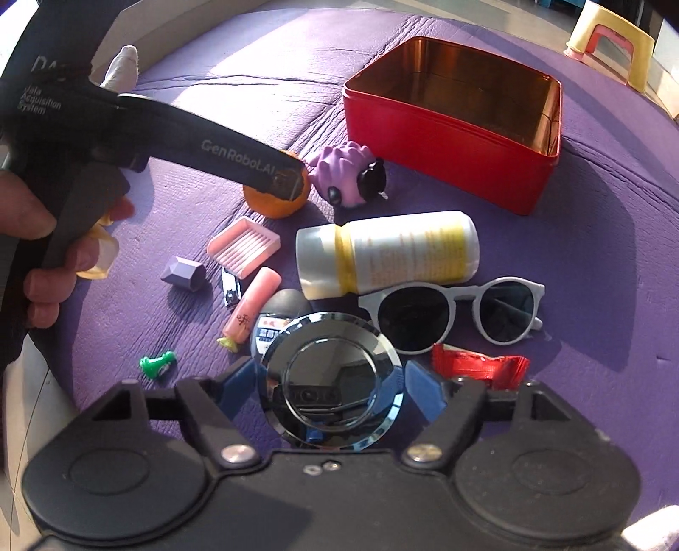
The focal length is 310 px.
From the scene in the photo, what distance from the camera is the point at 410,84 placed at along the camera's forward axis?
29.8cm

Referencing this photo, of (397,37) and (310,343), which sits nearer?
(310,343)

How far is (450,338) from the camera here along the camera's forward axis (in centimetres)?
19.2

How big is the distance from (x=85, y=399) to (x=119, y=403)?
206 millimetres

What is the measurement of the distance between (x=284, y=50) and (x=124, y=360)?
540mm

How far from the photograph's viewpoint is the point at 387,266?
178mm

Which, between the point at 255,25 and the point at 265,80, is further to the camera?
the point at 255,25

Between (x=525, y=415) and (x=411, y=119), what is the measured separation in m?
0.216

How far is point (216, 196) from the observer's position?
0.279 metres

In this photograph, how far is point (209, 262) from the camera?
0.797ft

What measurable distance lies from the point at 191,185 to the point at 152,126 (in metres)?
0.225

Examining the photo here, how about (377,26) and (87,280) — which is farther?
(377,26)

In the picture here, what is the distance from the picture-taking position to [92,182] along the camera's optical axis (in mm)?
98

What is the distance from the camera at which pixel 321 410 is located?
0.123 m

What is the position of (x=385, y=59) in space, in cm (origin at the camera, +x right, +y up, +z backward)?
(5.2, 22.3, -24.7)

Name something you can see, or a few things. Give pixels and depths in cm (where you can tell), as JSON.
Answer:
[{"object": "open red tin box", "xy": [446, 140], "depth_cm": 20.9}, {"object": "pink ridged tray", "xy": [244, 246], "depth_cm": 22.7}, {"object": "purple spiky toy", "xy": [343, 173], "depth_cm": 22.0}, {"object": "orange", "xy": [276, 203]}, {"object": "round mirror", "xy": [331, 377]}]

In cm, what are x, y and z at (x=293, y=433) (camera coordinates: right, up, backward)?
(-1.5, -6.0, -12.3)

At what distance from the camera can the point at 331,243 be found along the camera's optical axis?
0.590 ft
